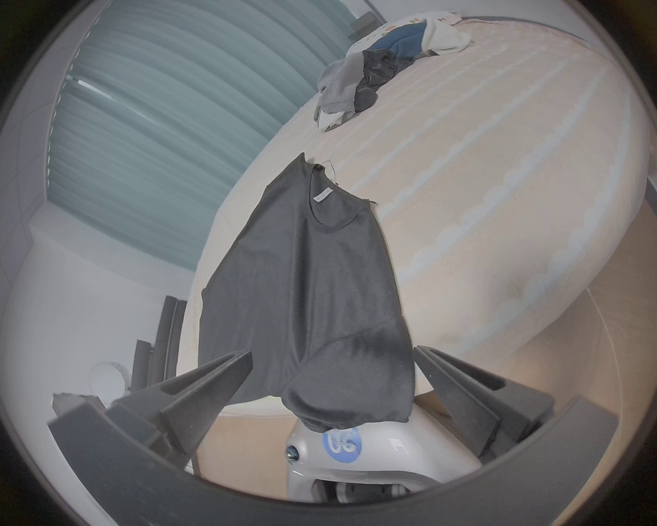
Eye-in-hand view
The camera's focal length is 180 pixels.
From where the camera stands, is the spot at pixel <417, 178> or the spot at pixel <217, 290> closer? It looks like the spot at pixel <417, 178> is nearer.
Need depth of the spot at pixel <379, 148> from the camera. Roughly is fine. About 9 inches from the camera.
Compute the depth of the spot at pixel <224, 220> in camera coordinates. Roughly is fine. Estimated at 35 inches.
